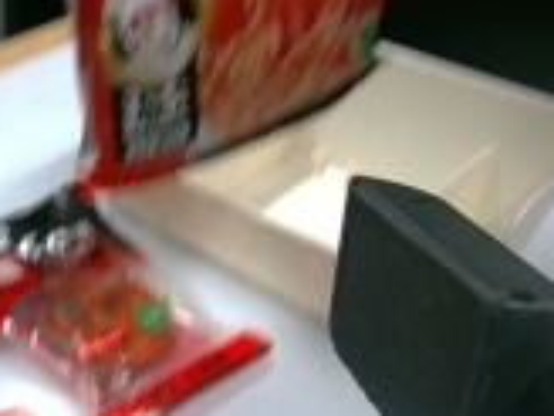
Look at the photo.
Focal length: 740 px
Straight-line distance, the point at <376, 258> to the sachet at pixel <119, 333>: 238 mm.
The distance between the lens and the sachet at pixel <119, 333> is 323 mm.
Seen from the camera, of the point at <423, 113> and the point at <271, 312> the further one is the point at <423, 113>.
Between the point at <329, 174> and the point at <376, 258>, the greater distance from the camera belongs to the point at <329, 174>.
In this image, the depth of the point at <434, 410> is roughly 93 mm.
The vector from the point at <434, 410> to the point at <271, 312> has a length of 294 mm.
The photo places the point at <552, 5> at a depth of 870 mm.
